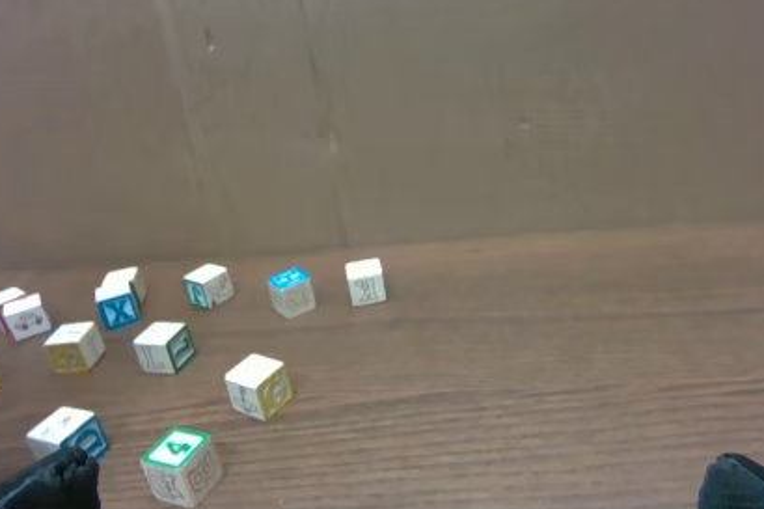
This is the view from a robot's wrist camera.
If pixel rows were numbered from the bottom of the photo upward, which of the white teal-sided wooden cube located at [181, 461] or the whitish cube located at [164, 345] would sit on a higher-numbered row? the whitish cube
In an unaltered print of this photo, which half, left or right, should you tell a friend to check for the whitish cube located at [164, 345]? left
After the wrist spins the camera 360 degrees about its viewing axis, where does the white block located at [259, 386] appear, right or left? left
